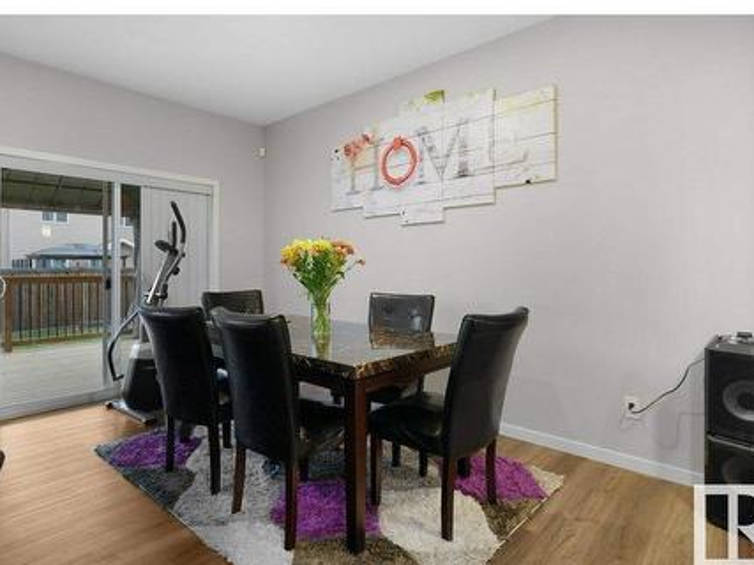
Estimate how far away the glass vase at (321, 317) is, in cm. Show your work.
Opposite edges: (319, 296), (321, 344)
Real size ≈ 24.7 cm
Apparent size = √((321 - 319)² + (344 - 296)²) = 48 px
Focal length ≈ 450 px
Distance from the camera = focal length · real size / apparent size = 450 · 24.7 / 48 = 231.6 cm
